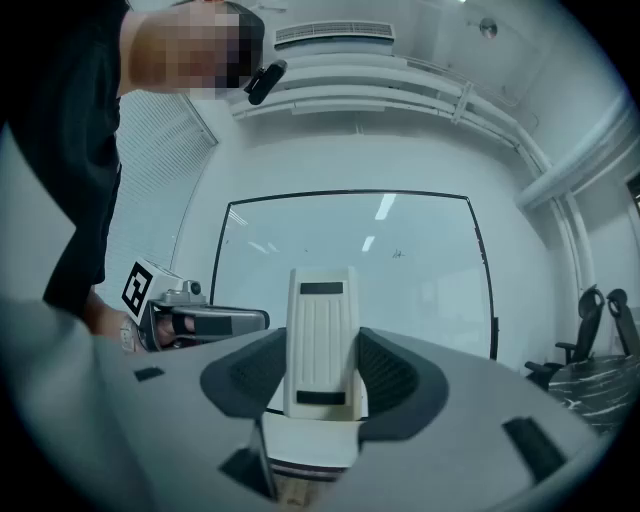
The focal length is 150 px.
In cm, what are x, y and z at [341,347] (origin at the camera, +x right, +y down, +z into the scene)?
(1.5, 7.0, 10.3)

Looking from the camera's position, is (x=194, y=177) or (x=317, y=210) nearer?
(x=317, y=210)

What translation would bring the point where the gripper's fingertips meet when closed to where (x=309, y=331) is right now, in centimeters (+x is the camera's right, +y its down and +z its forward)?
(-0.2, 0.6, 0.2)

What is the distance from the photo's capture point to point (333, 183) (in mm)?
1038

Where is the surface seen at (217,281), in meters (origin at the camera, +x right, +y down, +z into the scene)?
(-0.460, 0.118, 0.587)

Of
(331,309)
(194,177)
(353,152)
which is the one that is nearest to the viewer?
(331,309)

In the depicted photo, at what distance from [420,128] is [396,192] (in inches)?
56.15

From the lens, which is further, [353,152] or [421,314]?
[353,152]

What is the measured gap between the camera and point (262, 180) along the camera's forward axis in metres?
1.123

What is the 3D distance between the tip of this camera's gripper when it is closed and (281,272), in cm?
48.2

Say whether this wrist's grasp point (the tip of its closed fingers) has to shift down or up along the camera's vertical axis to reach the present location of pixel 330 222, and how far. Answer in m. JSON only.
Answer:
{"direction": "up", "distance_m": 0.183}

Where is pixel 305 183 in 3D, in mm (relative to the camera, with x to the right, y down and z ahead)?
(-119, -534, 1064)

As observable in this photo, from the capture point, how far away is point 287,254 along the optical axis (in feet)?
1.911

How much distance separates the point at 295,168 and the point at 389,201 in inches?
34.03

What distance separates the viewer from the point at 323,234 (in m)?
0.588

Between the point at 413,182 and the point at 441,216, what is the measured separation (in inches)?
23.28

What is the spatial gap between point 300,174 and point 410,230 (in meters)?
0.920

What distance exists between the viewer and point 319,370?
0.098 metres

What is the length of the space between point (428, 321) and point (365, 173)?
3.402ft

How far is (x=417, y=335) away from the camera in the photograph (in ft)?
1.478

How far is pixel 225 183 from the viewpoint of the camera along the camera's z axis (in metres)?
1.073

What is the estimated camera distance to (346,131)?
120.6cm

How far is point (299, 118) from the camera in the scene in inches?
52.85

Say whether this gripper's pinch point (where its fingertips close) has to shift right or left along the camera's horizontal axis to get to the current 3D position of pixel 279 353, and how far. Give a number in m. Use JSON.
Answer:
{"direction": "left", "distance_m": 0.024}

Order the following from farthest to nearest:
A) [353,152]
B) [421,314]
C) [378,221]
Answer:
[353,152], [378,221], [421,314]

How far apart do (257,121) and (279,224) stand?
1695mm

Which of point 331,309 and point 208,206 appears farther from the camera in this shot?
point 208,206
